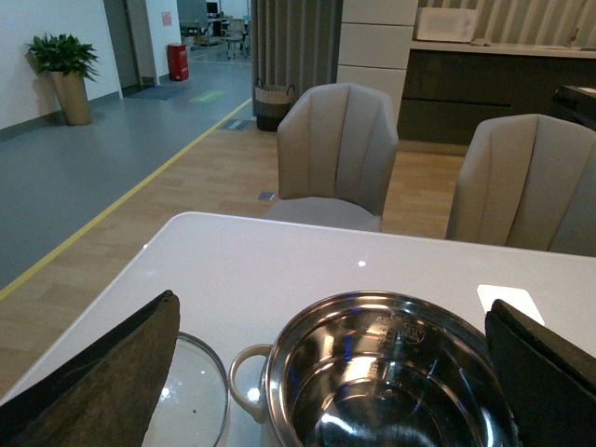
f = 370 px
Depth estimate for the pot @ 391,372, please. 42.7 cm
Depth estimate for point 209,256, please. 74.0 cm
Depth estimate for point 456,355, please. 38.1 cm
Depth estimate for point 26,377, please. 47.9 cm
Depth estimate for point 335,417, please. 41.0 cm
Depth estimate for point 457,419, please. 38.2 cm
